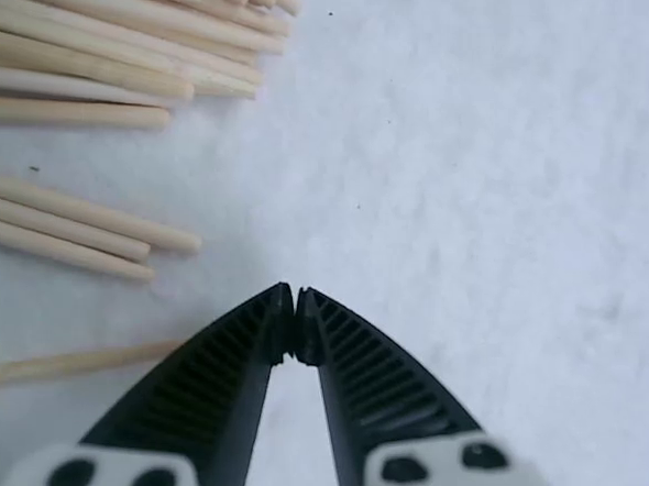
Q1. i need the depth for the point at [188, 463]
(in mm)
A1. Its depth is about 79 mm.

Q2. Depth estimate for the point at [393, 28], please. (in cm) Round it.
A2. Around 18 cm.

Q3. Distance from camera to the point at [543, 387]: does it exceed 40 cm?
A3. no

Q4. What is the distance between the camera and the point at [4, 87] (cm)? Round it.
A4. It's 14 cm away.

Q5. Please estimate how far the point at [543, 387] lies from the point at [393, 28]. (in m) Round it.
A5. It's about 0.15 m.

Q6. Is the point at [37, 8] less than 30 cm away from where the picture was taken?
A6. yes

